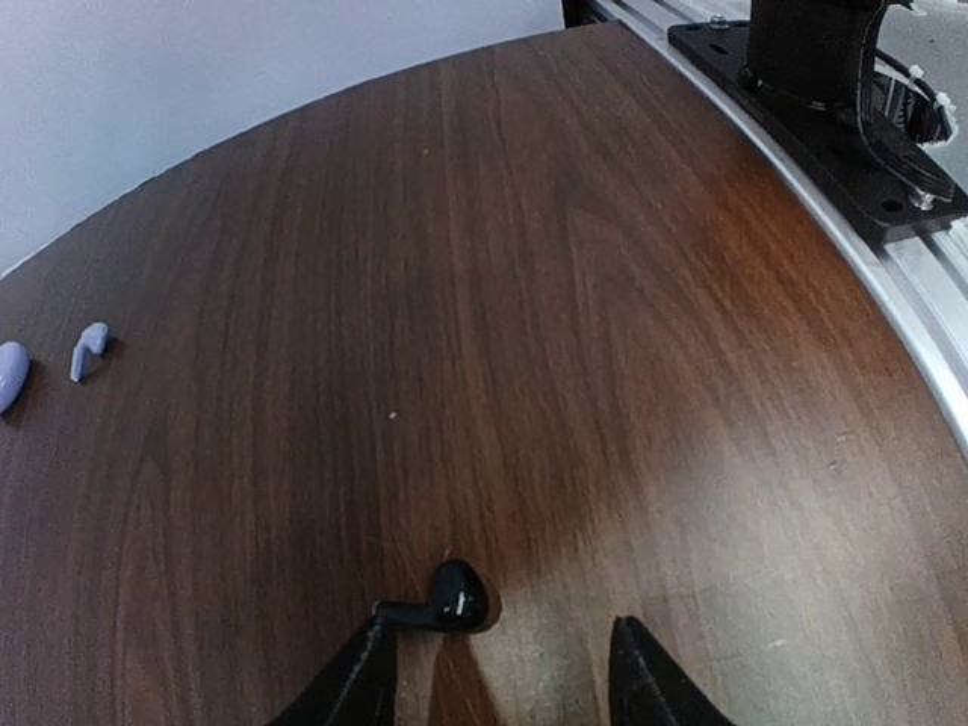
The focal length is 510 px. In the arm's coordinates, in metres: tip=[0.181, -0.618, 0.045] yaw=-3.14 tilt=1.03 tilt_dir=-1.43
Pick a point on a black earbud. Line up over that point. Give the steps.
Black earbud: at (446, 598)
Spot straight below the gripper: (524, 649)
Offset right in the picture: about -0.017 m
Offset up in the picture: about 0.012 m
Picture right, in the arm's axes = (cos(yaw), sin(yaw)) = (cos(-3.14), sin(-3.14)) = (-1.000, -0.002)
Picture up, in the arm's axes = (-sin(yaw), cos(yaw)) = (0.002, -1.000)
Move = offset right * picture right + offset up * picture up = -0.017 * (-1.000, -0.002) + 0.012 * (0.002, -1.000) = (0.017, -0.012) m
New position = tip + move = (0.181, -0.618) + (0.017, -0.012) = (0.198, -0.630) m
Length of the move = sqrt(0.017^2 + (-0.012)^2) = 0.021 m
Already lined up (within 0.02 m)? 0.021 >= 0.02, so no
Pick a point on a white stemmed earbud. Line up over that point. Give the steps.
White stemmed earbud: at (86, 345)
Spot straight below the gripper: (524, 649)
Offset right in the picture: about -0.223 m
Offset up in the picture: about 0.117 m
Picture right, in the arm's axes = (cos(yaw), sin(yaw)) = (cos(-3.14), sin(-3.14)) = (-1.000, -0.002)
Picture up, in the arm's axes = (-sin(yaw), cos(yaw)) = (0.002, -1.000)
Move = offset right * picture right + offset up * picture up = -0.223 * (-1.000, -0.002) + 0.117 * (0.002, -1.000) = (0.223, -0.117) m
New position = tip + move = (0.181, -0.618) + (0.223, -0.117) = (0.404, -0.735) m
Length of the move = sqrt(0.223^2 + (-0.117)^2) = 0.252 m
Already lined up (within 0.02 m)? 0.252 >= 0.02, so no
